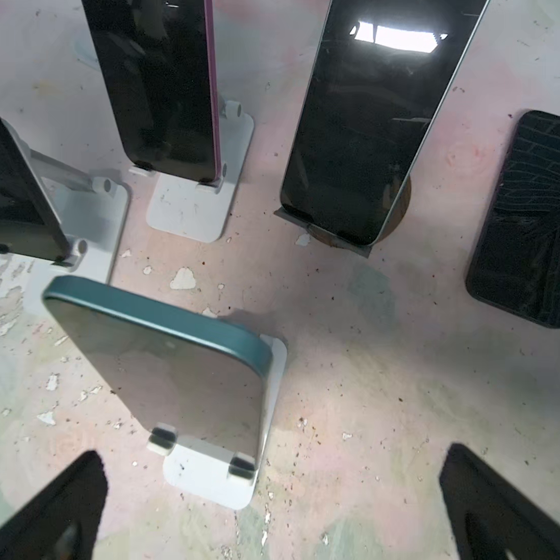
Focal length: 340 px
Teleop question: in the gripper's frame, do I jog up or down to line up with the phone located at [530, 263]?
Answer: Down
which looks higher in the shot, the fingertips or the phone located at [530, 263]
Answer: The phone located at [530, 263]
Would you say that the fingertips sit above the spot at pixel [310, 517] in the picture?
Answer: Yes
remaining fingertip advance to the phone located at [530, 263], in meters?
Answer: 0.163 meters
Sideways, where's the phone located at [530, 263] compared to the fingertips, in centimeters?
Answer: Right 19.1 centimeters
